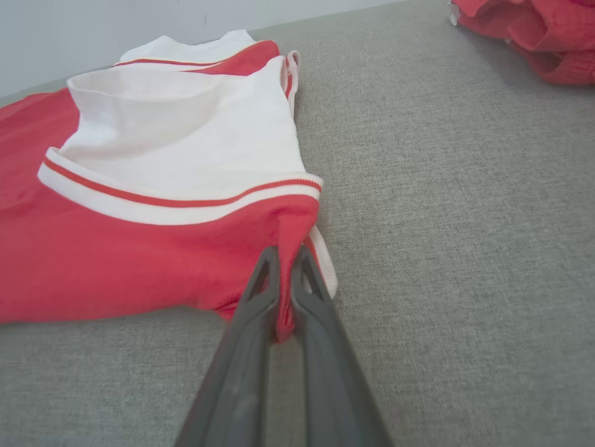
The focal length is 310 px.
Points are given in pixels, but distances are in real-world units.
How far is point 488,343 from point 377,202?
2.80 inches

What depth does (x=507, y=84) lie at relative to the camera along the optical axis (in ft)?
0.603

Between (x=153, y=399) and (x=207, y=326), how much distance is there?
0.102 feet

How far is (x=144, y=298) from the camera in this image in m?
0.124

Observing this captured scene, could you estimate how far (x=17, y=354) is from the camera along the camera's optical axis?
0.407 ft

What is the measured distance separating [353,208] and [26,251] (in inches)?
6.41

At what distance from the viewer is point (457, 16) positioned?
0.813ft

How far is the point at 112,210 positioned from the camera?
0.490 ft

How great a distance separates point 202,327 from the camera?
0.393 feet

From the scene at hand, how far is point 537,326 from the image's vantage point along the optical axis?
0.328ft

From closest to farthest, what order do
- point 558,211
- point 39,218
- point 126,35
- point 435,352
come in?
point 435,352 < point 558,211 < point 39,218 < point 126,35

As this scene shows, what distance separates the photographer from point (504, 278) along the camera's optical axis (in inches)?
4.40

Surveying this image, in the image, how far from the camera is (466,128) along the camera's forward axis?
163 millimetres

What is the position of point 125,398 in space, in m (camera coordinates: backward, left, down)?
(-0.106, 0.063, 0.064)

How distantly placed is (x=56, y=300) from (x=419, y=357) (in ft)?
0.500

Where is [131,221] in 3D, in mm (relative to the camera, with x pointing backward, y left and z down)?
(-144, 78, -1)

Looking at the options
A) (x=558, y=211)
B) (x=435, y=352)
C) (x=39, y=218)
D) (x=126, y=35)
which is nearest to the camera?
(x=435, y=352)

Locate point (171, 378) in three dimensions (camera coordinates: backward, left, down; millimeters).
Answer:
(-108, 47, 57)

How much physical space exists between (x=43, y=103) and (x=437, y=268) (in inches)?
12.14

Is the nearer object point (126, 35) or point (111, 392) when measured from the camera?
point (111, 392)

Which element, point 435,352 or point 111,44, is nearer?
point 435,352

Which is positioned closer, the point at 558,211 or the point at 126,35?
the point at 558,211

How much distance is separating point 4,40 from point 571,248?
0.798 meters
